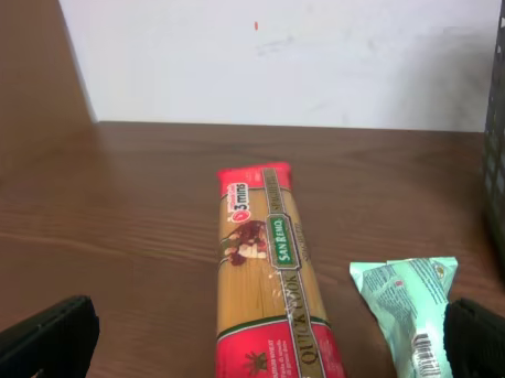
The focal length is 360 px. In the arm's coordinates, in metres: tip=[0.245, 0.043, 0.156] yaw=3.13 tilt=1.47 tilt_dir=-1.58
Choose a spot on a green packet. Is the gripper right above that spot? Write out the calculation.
Green packet: pixel (403, 284)
Spot straight below the gripper: below the picture
Gap right in the picture ≈ 0.090 m
Gap up in the picture ≈ 0.122 m
Picture right, in the arm's axes = (cos(yaw), sin(yaw)) = (cos(3.13), sin(3.13)) = (-1.000, 0.012)
Picture up, in the arm's axes = (-sin(yaw), cos(yaw)) = (-0.012, -1.000)
Move = gap right × picture right + gap up × picture up = 0.090 × (-1.000, 0.012) + 0.122 × (-0.012, -1.000) = (-0.091, -0.121) m
Goal = tip + move = (0.245, 0.043) + (-0.091, -0.121) = (0.154, -0.078) m
Length of the move = √((-0.091)² + (-0.121)²) = 0.151 m
Lined up (within 0.02 m)? 0.151 ≥ 0.02, so no
